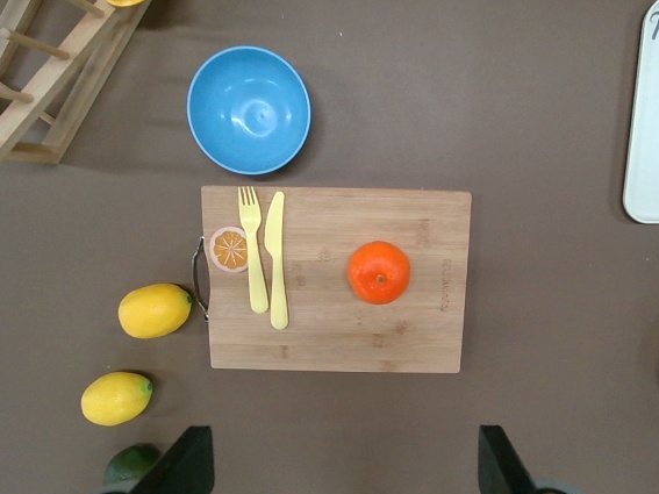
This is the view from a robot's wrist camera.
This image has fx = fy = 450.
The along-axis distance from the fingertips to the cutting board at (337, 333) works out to 41.7 cm.
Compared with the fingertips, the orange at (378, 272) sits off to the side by 1.3 cm to the right.
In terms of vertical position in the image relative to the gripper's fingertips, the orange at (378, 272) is further up.
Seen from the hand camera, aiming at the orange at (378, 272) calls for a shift up.
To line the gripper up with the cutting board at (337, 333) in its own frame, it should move 4.0 cm to the left and 6.2 cm down.
